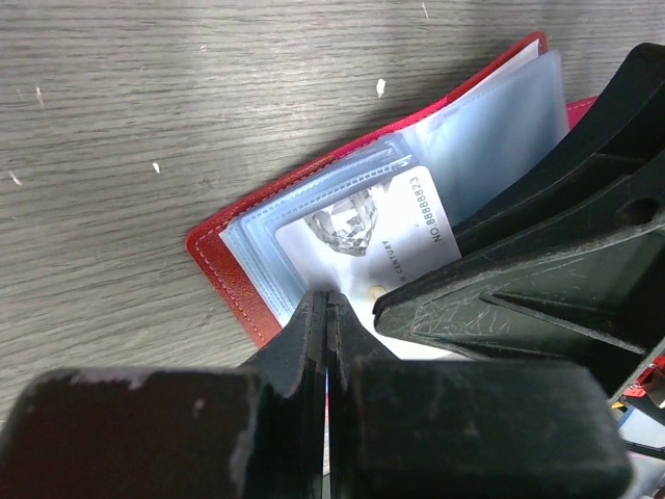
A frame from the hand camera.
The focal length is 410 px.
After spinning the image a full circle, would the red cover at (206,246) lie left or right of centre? Left
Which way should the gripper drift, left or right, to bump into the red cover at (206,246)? Left
